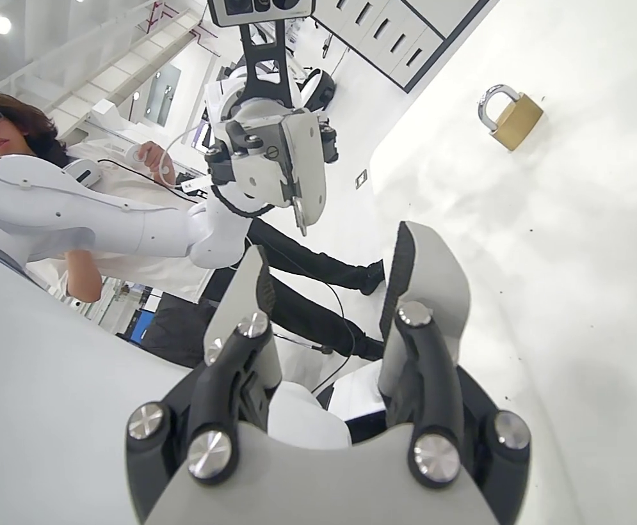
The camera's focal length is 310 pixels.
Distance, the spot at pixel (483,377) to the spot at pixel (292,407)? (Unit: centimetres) 27.1 centimetres
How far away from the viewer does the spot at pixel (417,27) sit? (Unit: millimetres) 1878 millimetres
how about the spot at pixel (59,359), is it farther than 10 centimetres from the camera yes
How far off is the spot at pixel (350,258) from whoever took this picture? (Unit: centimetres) 215.8 centimetres
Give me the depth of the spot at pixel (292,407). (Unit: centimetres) 42.9 centimetres
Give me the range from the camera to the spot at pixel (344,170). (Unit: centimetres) 291.9 centimetres
